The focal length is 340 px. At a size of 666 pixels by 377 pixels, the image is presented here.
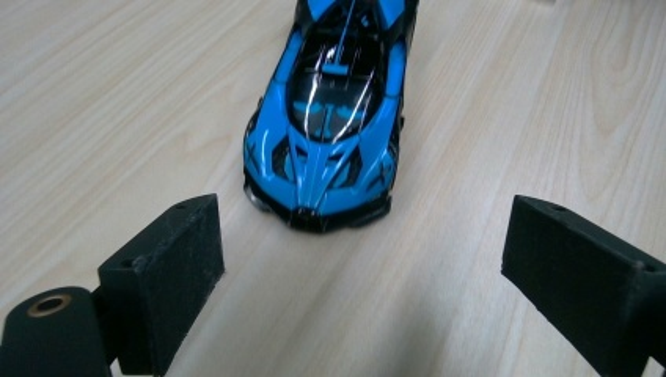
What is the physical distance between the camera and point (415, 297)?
0.445ft

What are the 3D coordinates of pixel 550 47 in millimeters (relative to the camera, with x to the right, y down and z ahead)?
(130, -84, 202)

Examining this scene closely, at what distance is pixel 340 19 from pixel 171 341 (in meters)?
0.157

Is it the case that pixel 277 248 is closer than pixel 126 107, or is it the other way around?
pixel 277 248

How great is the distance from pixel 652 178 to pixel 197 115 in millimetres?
227

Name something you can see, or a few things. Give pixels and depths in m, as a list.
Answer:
- car (330, 110): 0.151 m

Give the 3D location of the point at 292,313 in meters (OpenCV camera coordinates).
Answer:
(-0.016, 0.049, 0.134)

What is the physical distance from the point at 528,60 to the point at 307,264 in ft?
0.567

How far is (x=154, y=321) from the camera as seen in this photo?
63 mm

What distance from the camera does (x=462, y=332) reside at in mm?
129

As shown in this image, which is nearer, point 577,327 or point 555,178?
point 577,327

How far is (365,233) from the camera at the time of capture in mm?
149

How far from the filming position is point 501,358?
0.409ft

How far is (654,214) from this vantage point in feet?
0.492

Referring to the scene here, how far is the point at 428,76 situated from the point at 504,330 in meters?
0.135

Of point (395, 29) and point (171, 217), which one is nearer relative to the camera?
point (171, 217)

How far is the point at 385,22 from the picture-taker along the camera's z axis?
0.552 ft

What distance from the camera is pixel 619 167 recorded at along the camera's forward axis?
0.162 m
